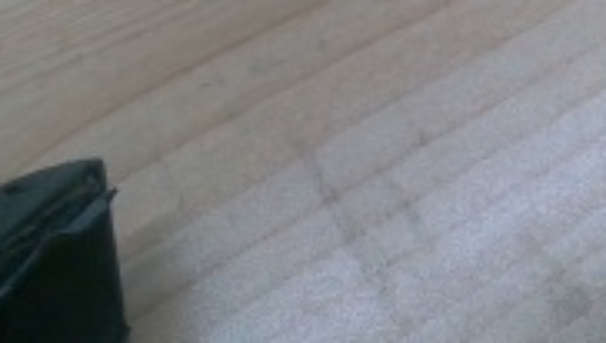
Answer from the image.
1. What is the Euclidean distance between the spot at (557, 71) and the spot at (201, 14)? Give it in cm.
5.8 cm.
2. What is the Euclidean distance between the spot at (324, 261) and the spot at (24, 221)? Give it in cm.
4.2 cm.
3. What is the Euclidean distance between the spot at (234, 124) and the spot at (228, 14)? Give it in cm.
2.1 cm.
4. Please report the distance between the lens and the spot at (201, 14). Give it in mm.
121 mm.
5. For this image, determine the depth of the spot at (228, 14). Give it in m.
0.120 m.
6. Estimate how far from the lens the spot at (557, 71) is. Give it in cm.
10.9 cm.
